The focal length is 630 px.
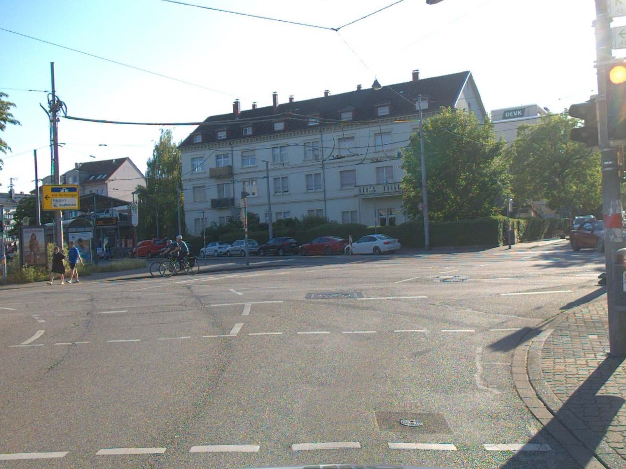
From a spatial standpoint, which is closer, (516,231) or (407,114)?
(516,231)

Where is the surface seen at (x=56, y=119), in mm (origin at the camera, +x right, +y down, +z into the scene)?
(-13193, -5643, 32642)

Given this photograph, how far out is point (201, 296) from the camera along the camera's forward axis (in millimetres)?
14908

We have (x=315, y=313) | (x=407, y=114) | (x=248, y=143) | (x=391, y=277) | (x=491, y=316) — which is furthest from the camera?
(x=248, y=143)

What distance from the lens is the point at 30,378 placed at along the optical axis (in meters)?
7.03

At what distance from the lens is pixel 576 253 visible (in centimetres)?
2700

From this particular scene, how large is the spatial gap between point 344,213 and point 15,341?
203 ft

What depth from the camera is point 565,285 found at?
14.3 metres

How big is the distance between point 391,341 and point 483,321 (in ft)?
7.31

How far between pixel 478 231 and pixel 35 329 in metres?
36.3

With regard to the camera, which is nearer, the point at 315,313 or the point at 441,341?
the point at 441,341

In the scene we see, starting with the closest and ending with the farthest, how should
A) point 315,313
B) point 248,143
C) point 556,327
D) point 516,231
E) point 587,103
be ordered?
1. point 587,103
2. point 556,327
3. point 315,313
4. point 516,231
5. point 248,143

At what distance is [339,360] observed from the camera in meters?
7.38

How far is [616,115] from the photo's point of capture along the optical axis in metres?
6.81

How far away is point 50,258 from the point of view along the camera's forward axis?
33214 millimetres

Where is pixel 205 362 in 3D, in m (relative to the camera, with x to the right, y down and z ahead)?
(-1.28, 1.44, 7.52)

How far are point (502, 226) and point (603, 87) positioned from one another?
3843 centimetres

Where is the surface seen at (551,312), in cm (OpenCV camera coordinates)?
(401, 125, 1054)

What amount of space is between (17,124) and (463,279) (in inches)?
1019

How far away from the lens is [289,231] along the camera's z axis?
57.2m

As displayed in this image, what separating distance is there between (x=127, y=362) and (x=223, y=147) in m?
72.5

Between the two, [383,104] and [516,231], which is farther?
[383,104]

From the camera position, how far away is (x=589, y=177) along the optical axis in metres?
74.7
